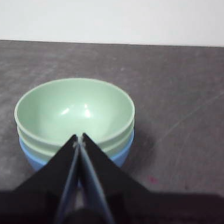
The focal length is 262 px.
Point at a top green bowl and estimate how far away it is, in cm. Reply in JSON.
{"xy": [74, 109], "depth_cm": 36.2}
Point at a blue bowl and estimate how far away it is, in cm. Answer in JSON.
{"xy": [122, 152], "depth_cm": 27.6}
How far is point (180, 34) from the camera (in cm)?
72.5
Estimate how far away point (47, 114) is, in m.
0.351
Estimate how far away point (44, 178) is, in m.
0.087
